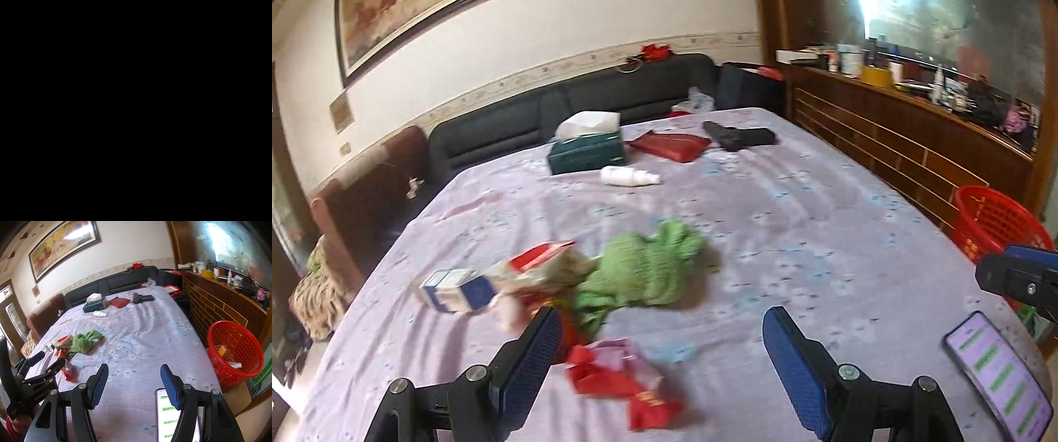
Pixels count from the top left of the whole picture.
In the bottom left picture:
**If I'm looking through this camera, how far away is point (x=140, y=407)? A rough figure will do.**
175mm

**Under 100mm from the camera, the orange box @ (x=220, y=350)?**
No

**From point (x=74, y=280), how far is the orange box @ (x=220, y=350)? A rough figure will do.**
2327mm

**Say the depth of point (x=99, y=282). A rough figure will do.**
1490mm

**What's the camera depth reading for point (x=148, y=260)? A rough figure will do.**
1385mm

